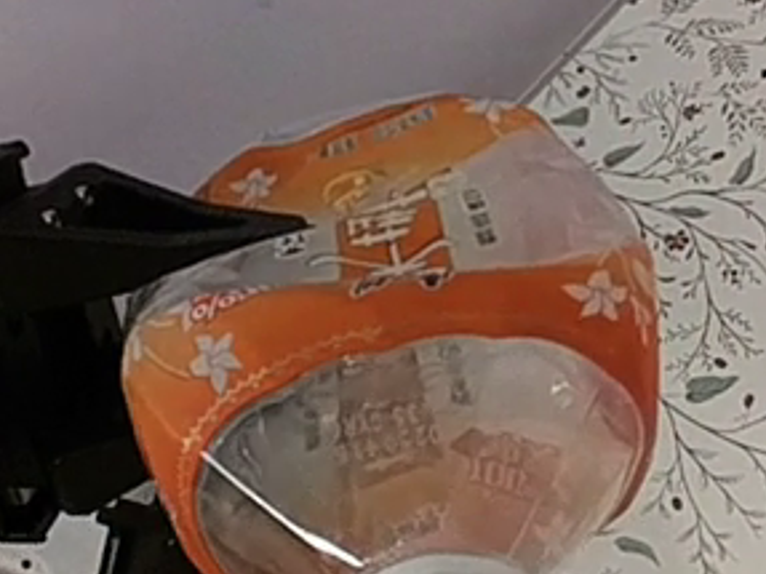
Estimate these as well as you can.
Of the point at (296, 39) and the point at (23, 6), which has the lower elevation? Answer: point at (296, 39)
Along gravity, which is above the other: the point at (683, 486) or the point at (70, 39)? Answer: point at (70, 39)
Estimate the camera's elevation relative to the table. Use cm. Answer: 48.4
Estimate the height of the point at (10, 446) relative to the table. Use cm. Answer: 36.2
